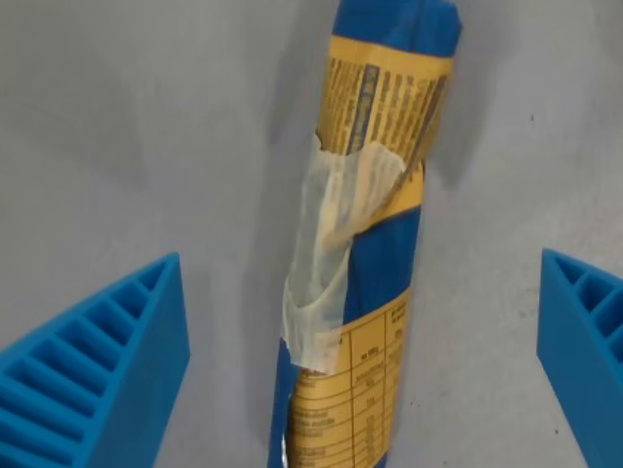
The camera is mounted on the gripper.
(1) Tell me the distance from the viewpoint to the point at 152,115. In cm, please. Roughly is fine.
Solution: 23
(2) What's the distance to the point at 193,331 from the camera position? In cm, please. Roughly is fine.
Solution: 26
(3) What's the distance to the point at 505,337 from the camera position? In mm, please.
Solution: 252
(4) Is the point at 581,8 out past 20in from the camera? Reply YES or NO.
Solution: NO
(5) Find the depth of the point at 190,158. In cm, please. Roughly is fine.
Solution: 24
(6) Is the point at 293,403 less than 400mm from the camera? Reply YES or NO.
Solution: YES
